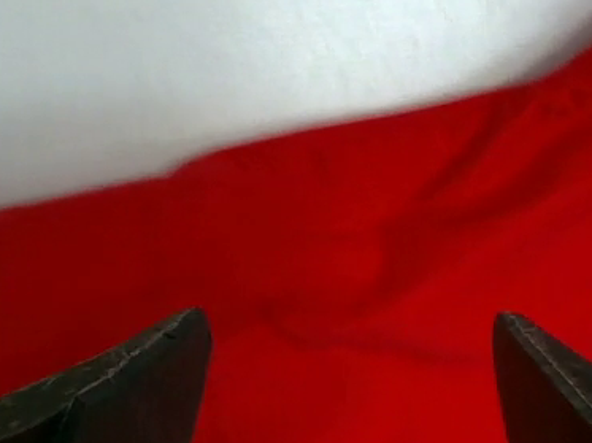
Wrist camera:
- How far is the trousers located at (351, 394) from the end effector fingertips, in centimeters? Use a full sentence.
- The straight-line distance between the gripper tips and the trousers located at (351, 394) is 10.2 cm.
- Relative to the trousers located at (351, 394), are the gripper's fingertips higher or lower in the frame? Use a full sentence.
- In the frame, the gripper's fingertips appear higher than the trousers located at (351, 394).
